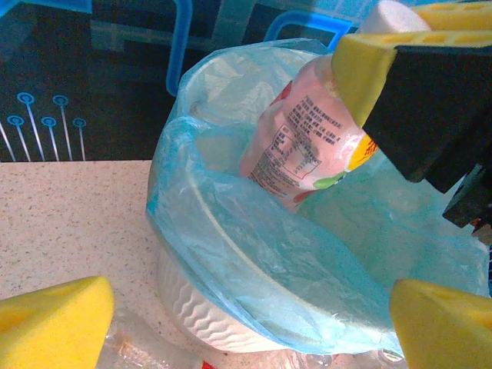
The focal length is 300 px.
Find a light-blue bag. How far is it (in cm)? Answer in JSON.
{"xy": [306, 278], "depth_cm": 16.2}
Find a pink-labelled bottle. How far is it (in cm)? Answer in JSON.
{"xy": [308, 141], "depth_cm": 16.4}
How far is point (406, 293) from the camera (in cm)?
8.4
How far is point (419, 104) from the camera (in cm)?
10.8
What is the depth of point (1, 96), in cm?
35.4
